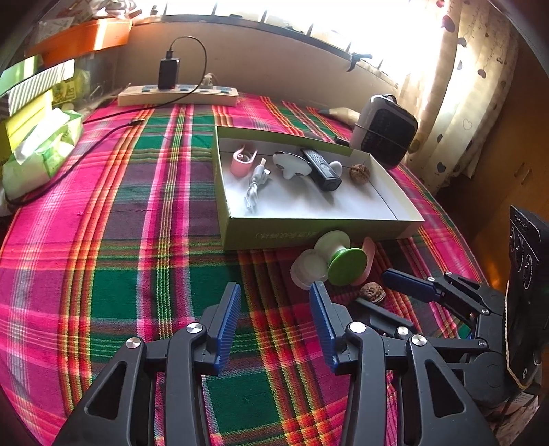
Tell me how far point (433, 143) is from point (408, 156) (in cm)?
38.0

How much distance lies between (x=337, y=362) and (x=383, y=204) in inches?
10.23

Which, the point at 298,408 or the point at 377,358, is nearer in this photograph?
the point at 377,358

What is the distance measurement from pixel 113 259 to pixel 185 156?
0.463ft

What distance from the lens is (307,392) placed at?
4.09 inches

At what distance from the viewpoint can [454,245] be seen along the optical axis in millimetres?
291

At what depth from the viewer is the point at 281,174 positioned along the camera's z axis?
0.24 metres

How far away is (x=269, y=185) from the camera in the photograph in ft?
0.72

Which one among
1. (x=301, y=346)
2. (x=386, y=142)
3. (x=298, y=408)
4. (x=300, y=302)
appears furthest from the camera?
(x=386, y=142)

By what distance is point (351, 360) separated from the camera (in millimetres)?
64

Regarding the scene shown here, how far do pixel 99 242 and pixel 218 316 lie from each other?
0.12 meters

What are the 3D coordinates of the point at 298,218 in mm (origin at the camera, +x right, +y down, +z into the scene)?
(16, -10, 144)

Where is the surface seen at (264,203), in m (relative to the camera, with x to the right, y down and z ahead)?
(-0.009, -0.028, 0.198)

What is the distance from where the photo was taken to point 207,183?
196 mm

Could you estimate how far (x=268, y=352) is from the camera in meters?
0.12

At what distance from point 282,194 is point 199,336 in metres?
0.17

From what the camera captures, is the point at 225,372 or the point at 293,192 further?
the point at 293,192

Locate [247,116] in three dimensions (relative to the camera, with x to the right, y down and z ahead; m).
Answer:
(-0.048, -0.213, 0.342)

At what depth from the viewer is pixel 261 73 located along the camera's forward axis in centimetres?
47.0

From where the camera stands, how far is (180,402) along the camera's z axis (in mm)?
41

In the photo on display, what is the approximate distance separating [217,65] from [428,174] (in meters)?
0.96

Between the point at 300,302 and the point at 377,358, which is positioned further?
the point at 300,302

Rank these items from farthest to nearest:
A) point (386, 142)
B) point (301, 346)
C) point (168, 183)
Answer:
point (386, 142) → point (168, 183) → point (301, 346)
